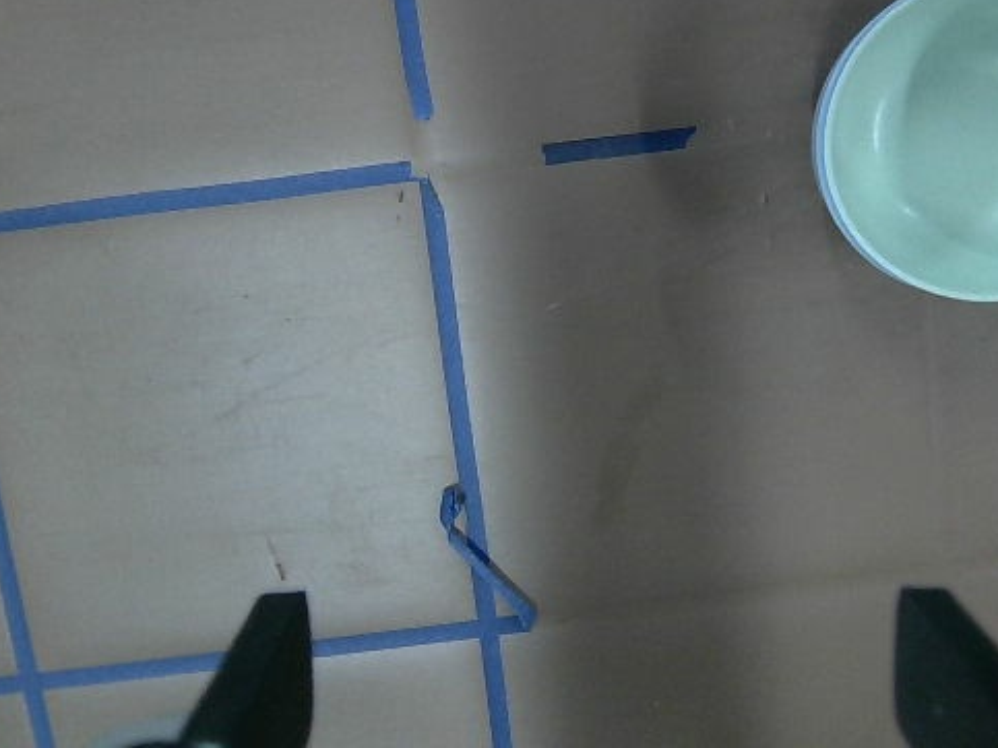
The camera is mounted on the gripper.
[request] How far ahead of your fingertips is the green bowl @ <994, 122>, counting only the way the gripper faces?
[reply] 30 cm
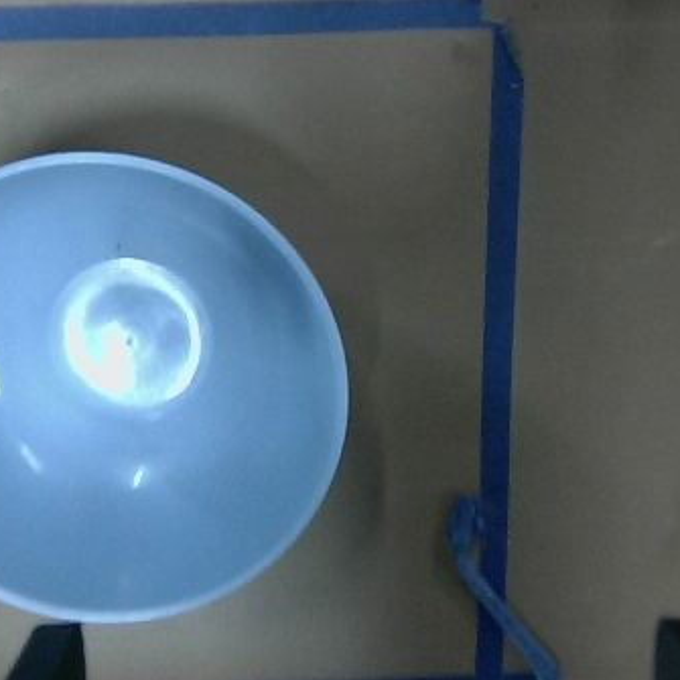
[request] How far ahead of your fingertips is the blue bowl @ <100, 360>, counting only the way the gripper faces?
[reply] 15 cm
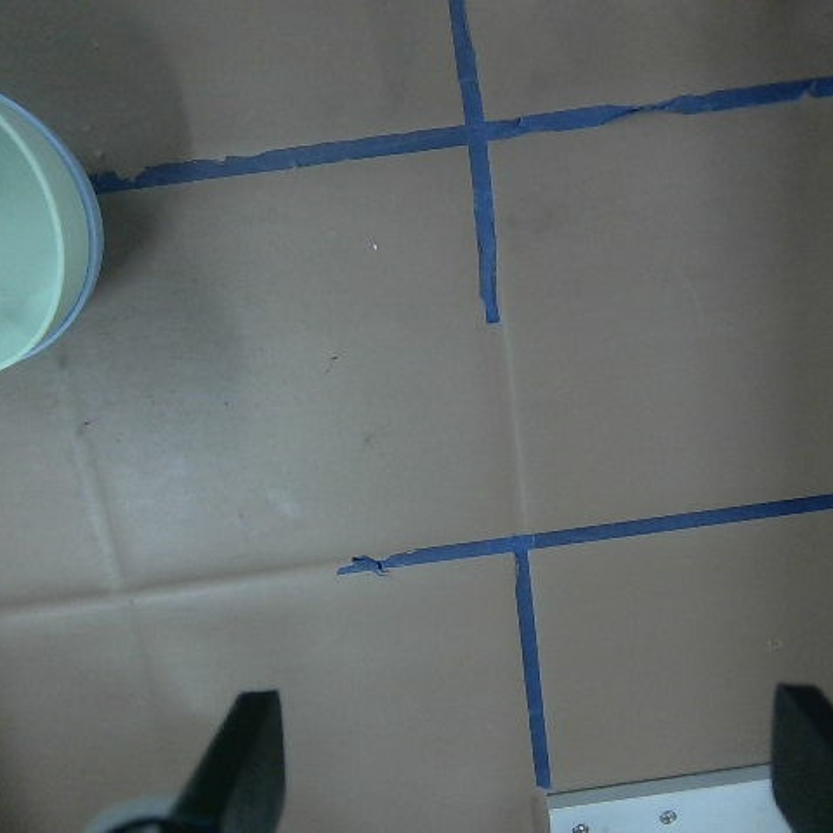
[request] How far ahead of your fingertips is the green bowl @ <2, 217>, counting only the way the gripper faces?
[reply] 27 cm
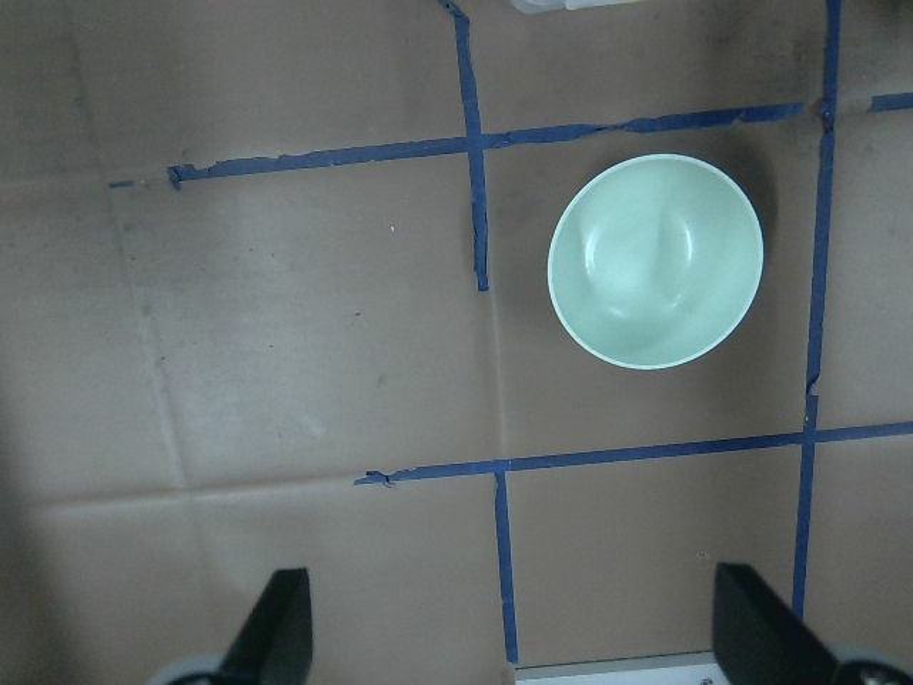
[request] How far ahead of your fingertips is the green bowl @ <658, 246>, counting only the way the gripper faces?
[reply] 31 cm
